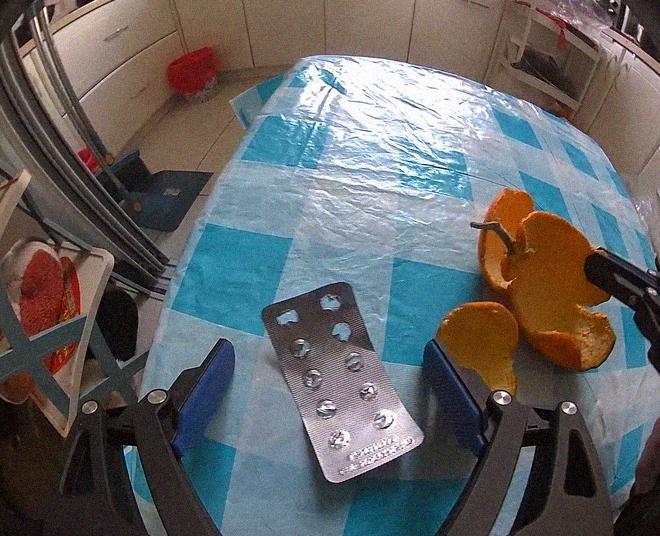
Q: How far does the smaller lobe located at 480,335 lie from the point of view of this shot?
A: 4.1 inches
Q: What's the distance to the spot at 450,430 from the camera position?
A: 4.0 inches
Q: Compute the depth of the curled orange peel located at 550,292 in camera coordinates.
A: 4.0 inches
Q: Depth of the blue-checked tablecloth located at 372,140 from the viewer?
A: 7.4 inches
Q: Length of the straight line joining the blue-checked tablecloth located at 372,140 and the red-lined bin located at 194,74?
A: 47.9 inches
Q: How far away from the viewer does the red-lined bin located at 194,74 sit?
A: 33.6 inches
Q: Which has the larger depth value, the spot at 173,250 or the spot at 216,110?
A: the spot at 216,110
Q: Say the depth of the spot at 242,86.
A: 41.6 inches
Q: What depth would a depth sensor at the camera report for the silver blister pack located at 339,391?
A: 4.4 inches
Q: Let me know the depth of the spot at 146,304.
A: 15.3 inches
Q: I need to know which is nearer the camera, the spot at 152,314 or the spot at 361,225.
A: the spot at 361,225
